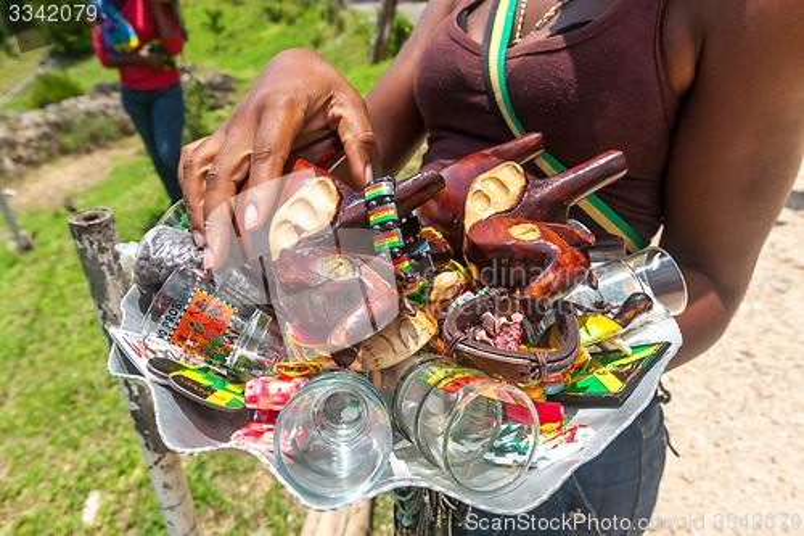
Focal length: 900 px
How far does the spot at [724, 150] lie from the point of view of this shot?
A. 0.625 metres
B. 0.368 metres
A
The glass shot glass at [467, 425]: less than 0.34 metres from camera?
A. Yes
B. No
B
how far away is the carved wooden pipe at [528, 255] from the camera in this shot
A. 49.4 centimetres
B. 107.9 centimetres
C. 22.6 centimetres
A
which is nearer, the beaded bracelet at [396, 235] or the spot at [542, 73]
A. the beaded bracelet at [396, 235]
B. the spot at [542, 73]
A
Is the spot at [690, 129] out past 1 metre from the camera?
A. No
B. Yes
A
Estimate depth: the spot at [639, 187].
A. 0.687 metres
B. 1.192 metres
A
